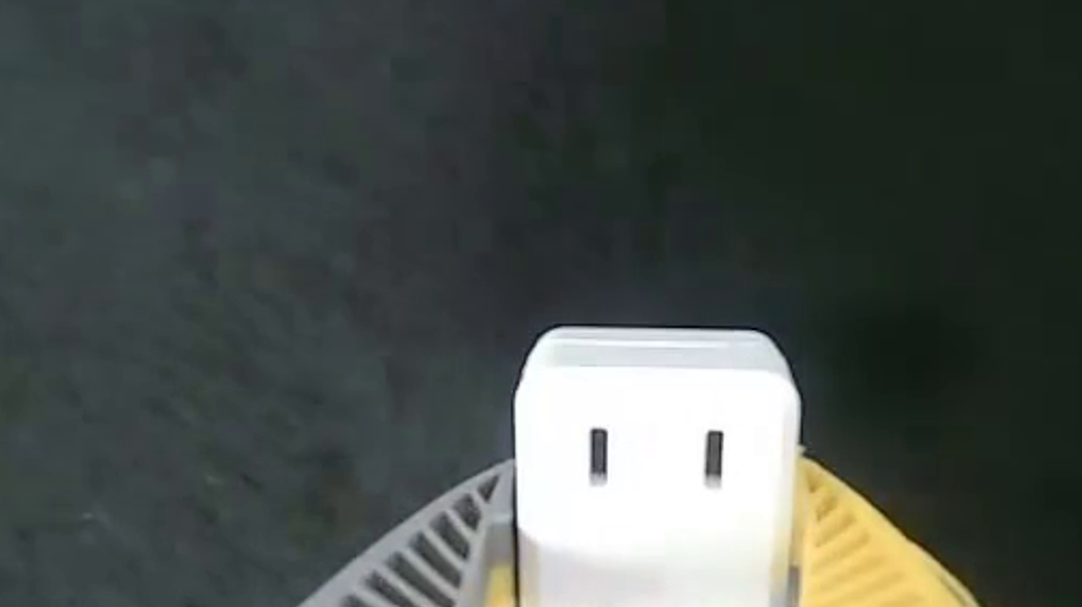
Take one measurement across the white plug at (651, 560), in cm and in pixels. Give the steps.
Real size: about 3.1 cm
Endpoints: (520, 560), (786, 560)
Size in the image = 786 - 520 = 266 px
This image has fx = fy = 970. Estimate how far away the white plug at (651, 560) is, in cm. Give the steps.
Depth = focal length * real size / size in the image = 970 * 3.1 / 266 = 11.3 cm
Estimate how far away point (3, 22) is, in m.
0.14
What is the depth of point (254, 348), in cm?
14.5
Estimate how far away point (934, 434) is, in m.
0.14
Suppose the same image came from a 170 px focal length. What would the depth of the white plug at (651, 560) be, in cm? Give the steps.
Depth = focal length * real size / size in the image = 170 * 3.1 / 266 = 2.0 cm
